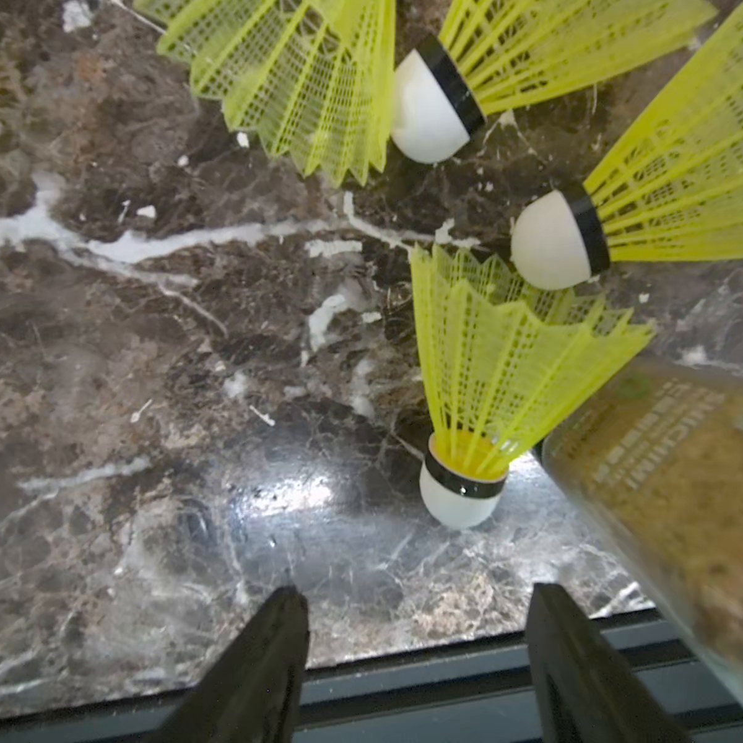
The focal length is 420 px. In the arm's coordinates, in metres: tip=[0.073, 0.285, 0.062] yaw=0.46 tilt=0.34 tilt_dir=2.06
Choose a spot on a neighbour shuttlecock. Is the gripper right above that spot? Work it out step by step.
Neighbour shuttlecock: at (517, 52)
Spot straight below the gripper: (422, 499)
Gap right in the image ≈ 0.023 m
Gap up in the image ≈ 0.125 m
Image right, in the arm's axes = (cos(yaw), sin(yaw)) = (cos(0.46), sin(0.46)) = (0.896, 0.444)
Image up, in the arm's axes = (-sin(yaw), cos(yaw)) = (-0.444, 0.896)
Move = gap right × image right + gap up × image up = 0.023 × (0.896, 0.444) + 0.125 × (-0.444, 0.896) = (-0.035, 0.122) m
Target = tip + move = (0.073, 0.285) + (-0.035, 0.122) = (0.038, 0.407) m
Length of the move = √((-0.035)² + 0.122²) = 0.127 m
Lined up (within 0.02 m)? 0.127 ≥ 0.02, so no
